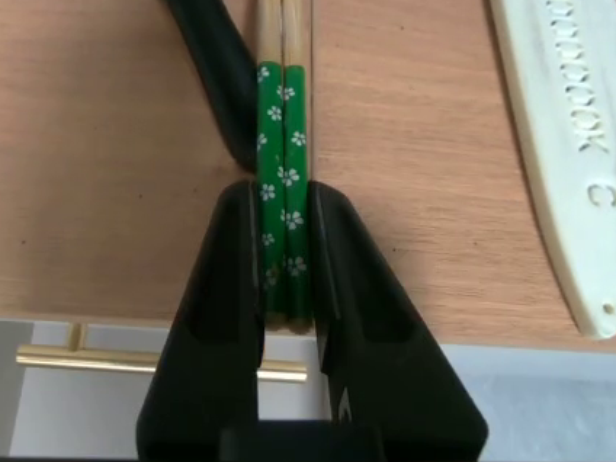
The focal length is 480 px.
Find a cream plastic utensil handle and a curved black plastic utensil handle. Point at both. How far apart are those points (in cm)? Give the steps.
Cream plastic utensil handle: pixel (590, 138), depth ≈ 17.5 cm
Curved black plastic utensil handle: pixel (205, 50), depth ≈ 16.2 cm
Offset across the image ≈ 14.4 cm
Depth offset = 17.5 − 16.2 = 1.3 cm
Distance = √(offset across the image² + depth offset²) = √(14.4² + 1.3²) = 14.5 cm
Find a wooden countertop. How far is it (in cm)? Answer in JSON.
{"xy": [45, 198], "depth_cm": 15.2}
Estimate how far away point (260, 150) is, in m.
0.148
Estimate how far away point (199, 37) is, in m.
0.163
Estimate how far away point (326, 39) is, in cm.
19.0
